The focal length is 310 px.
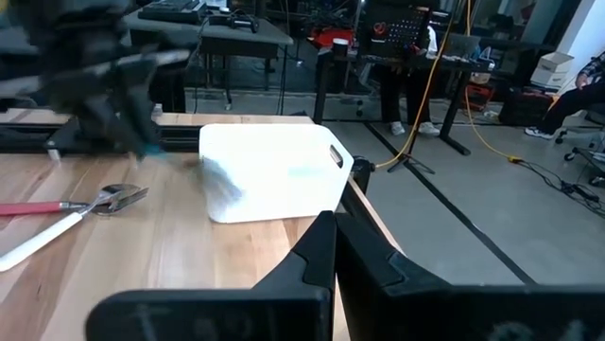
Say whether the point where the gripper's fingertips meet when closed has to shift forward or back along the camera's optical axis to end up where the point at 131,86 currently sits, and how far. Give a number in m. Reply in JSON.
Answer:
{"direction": "forward", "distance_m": 0.140}

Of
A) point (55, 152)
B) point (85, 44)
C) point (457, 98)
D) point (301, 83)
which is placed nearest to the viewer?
point (85, 44)

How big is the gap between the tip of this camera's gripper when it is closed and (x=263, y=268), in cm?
25.1

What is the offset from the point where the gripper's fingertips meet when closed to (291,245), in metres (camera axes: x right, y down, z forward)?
(-0.030, 0.072, 0.263)

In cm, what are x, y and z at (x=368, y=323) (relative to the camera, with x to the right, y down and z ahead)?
(1.3, 3.3, 6.7)

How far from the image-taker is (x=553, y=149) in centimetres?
330.2

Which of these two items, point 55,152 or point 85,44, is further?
point 55,152

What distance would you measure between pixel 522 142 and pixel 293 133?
3740mm

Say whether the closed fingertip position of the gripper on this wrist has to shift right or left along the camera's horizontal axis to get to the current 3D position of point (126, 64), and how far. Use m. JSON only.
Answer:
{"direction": "left", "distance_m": 0.157}

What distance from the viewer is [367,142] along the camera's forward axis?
2809mm

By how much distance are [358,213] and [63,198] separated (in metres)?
0.387

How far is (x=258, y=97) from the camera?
11.648ft

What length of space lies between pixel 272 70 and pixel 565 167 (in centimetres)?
324.3

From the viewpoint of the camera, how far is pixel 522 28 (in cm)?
419.5

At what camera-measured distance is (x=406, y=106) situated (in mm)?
3321

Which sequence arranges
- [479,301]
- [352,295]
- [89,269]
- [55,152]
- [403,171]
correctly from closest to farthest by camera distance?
1. [479,301]
2. [352,295]
3. [89,269]
4. [55,152]
5. [403,171]

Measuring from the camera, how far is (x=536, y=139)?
11.385ft

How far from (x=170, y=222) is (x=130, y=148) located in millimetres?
151

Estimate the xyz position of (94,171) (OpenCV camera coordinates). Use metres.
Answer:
(-0.317, 0.002, 0.449)

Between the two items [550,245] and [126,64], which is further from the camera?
[550,245]

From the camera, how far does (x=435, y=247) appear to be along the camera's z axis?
1.710 meters

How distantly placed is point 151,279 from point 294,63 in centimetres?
362.4

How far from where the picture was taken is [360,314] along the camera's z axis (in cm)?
7.2

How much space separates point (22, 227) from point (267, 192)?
0.276 metres

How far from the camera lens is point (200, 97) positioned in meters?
3.251

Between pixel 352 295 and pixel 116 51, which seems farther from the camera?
pixel 116 51

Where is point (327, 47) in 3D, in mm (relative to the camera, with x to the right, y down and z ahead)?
(145, -906, 2256)
